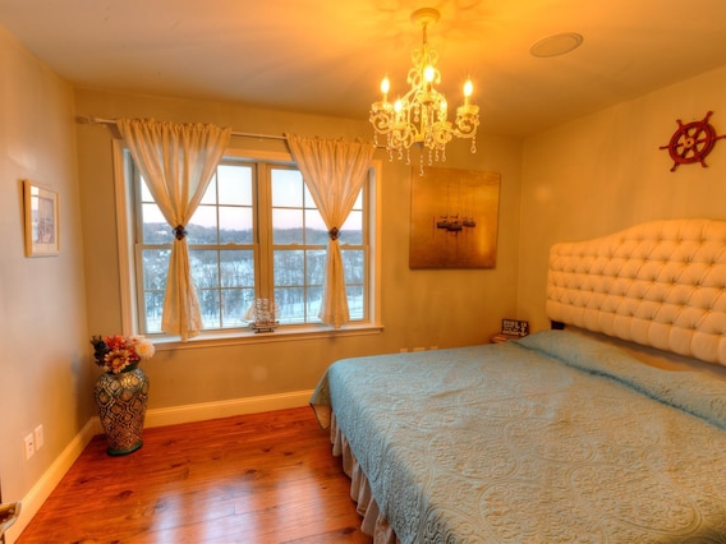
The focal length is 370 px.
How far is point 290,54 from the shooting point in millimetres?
2061

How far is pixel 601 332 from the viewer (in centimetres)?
278

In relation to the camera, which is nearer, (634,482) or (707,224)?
(634,482)

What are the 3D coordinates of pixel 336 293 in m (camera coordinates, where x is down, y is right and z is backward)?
(0.18, -0.22, -3.09)

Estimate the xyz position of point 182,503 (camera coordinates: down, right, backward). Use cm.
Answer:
(126, -98, -202)

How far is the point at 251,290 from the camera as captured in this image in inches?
121

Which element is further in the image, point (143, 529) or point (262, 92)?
point (262, 92)

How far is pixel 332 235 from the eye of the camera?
10.1ft

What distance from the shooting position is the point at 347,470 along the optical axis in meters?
2.19

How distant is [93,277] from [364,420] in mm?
2196

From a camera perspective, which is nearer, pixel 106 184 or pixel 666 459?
pixel 666 459

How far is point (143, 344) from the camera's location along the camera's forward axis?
2511mm

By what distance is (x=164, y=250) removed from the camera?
2.89 m

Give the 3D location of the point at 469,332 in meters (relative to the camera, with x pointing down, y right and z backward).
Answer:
(0.59, 1.04, -3.60)

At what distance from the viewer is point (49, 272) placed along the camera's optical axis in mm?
2161

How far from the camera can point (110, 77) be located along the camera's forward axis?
7.71ft

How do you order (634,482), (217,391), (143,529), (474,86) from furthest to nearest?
(217,391)
(474,86)
(143,529)
(634,482)

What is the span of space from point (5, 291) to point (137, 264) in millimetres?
1064

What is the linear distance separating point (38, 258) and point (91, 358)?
92cm

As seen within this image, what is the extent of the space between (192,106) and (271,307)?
1.63 metres

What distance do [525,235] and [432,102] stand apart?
2410 mm

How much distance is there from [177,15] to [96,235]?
1643 millimetres

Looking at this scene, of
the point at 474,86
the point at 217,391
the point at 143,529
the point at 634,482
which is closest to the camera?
the point at 634,482
